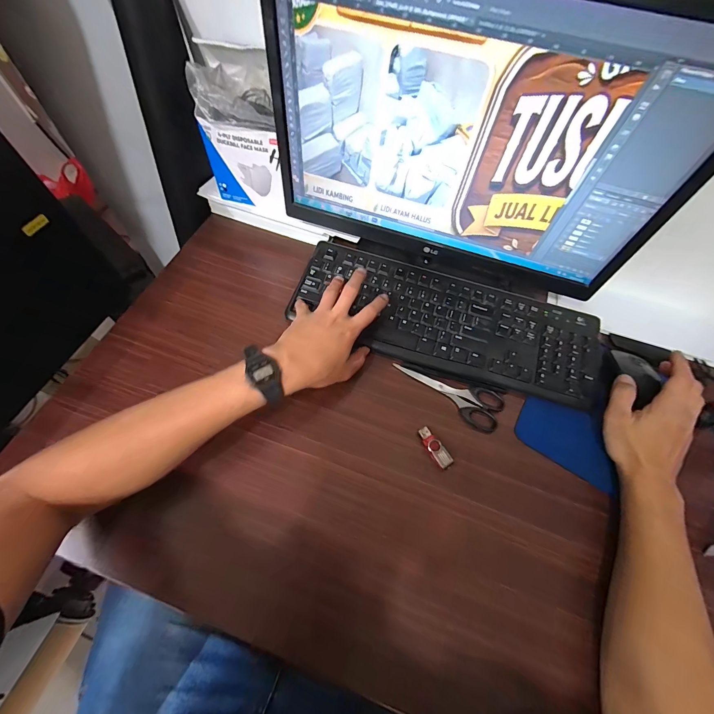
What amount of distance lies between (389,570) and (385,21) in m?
0.52

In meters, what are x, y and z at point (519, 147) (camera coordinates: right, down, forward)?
(0.162, -0.209, 0.323)

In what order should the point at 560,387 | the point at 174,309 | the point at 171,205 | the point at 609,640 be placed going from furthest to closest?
1. the point at 171,205
2. the point at 174,309
3. the point at 560,387
4. the point at 609,640

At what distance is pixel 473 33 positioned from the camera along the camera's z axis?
10.62 inches

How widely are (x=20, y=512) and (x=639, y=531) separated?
1.824ft

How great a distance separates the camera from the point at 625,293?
578mm

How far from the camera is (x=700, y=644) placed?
269 millimetres

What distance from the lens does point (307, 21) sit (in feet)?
0.98

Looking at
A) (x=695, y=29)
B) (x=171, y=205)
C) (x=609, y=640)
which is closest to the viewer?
(x=695, y=29)

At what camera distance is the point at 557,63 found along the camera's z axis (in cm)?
26.8

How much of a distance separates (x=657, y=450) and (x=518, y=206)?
12.39 inches

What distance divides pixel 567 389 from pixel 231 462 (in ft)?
1.44

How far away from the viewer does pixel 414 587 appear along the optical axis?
35.4cm

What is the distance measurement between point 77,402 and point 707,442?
82.3 cm

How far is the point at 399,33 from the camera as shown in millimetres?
285

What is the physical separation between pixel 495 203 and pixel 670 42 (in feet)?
0.53

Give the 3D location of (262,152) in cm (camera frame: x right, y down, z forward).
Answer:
(-13.0, -28.1, 44.5)

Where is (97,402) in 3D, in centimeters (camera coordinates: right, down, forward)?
(-32.8, 5.8, 40.9)

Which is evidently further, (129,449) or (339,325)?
(339,325)

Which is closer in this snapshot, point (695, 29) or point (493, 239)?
point (695, 29)

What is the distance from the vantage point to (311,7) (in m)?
0.29

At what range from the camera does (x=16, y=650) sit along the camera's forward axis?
1.343ft

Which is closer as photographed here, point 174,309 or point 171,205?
point 174,309
